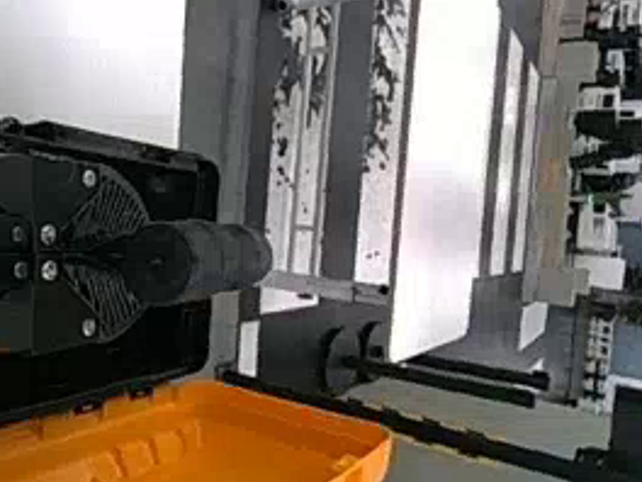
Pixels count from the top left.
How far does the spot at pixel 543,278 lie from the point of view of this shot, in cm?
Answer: I'd estimate 614.8 cm.
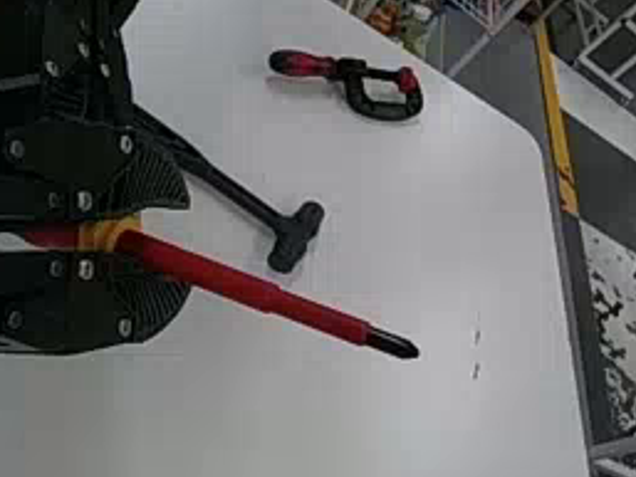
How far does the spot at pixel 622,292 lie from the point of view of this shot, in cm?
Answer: I'd estimate 214.7 cm.
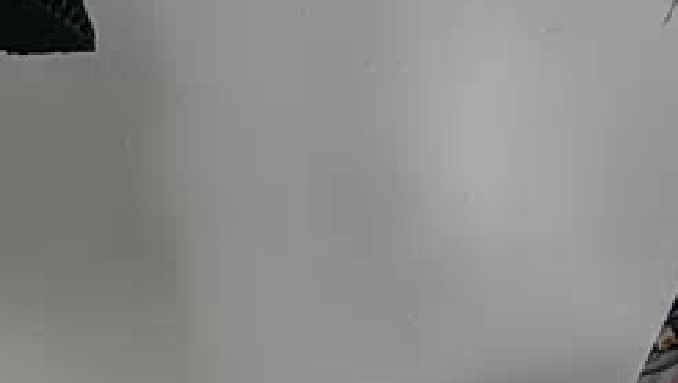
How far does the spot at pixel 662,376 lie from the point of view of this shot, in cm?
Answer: I'd estimate 270.4 cm.
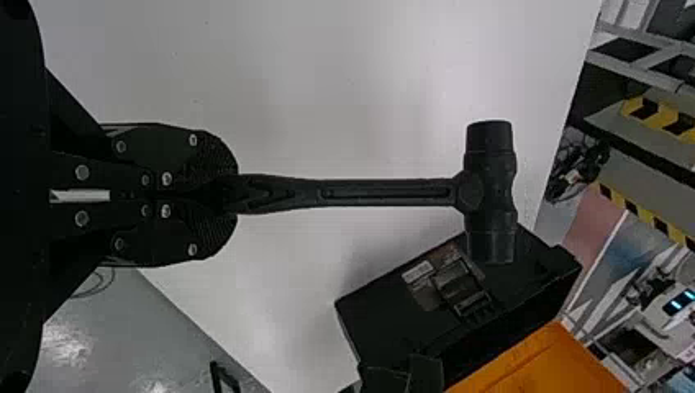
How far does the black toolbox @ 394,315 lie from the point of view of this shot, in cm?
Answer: I'd estimate 50.3 cm.
